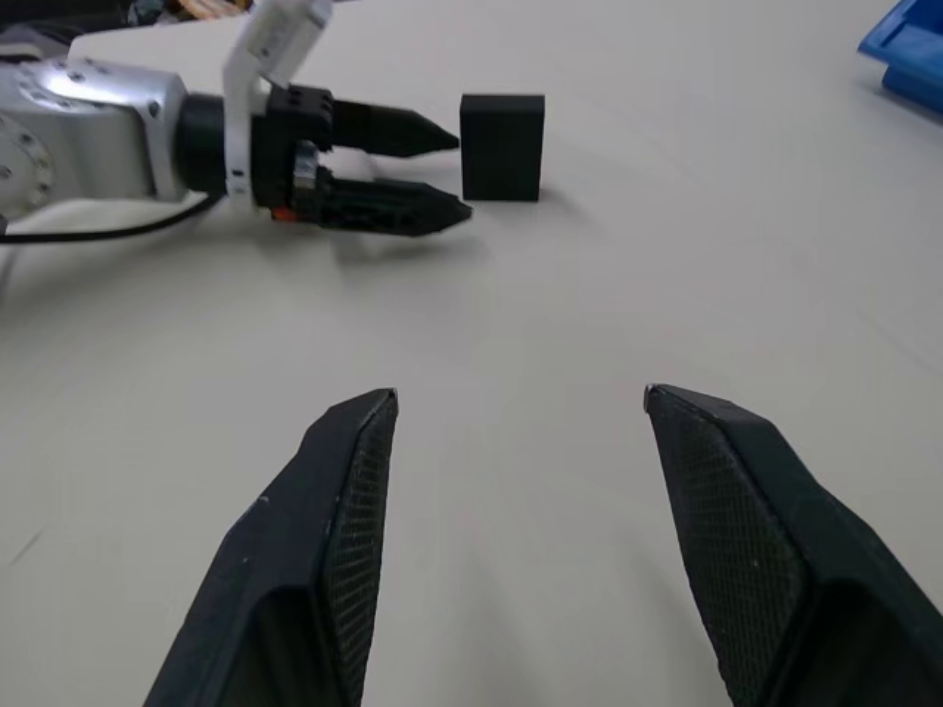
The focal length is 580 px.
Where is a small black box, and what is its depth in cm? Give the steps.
Position in the image: (503, 125)
Opposite edges: (461, 148), (541, 148)
Span in the image = 541 - 461 = 80 px
True span ≈ 4.3 cm
Distance = focal length · true span / span in the image = 580 · 4.3 / 80 = 31.2 cm
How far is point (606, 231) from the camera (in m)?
0.314
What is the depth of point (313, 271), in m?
0.301
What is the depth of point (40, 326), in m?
0.286
